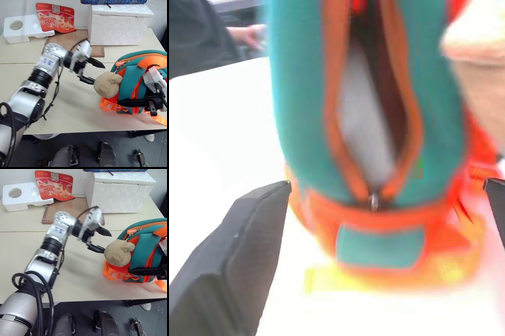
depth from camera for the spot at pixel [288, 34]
0.084 m.

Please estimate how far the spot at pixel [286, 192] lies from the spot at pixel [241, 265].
0.035 m.

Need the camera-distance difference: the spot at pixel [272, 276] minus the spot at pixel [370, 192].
-0.040 m.

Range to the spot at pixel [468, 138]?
0.107 m.

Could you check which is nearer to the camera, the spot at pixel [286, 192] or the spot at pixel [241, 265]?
The spot at pixel [241, 265].

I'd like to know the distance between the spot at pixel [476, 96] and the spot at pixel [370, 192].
0.059 m.

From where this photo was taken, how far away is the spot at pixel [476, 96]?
0.084 m.

